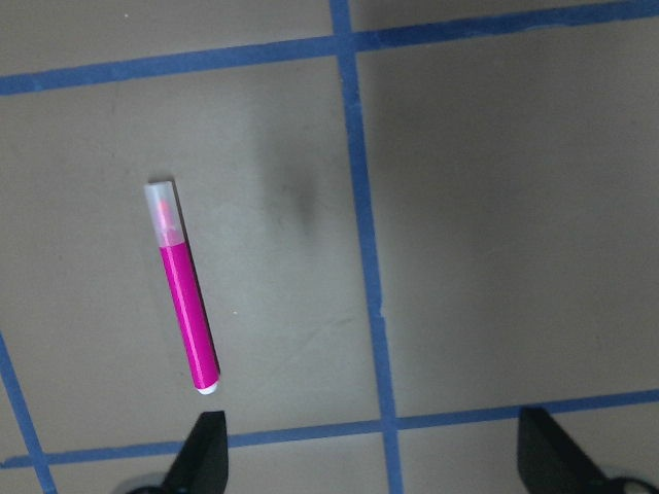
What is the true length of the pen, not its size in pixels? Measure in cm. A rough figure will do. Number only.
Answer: 13
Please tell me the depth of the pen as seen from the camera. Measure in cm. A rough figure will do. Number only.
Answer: 27
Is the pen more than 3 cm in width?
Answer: No
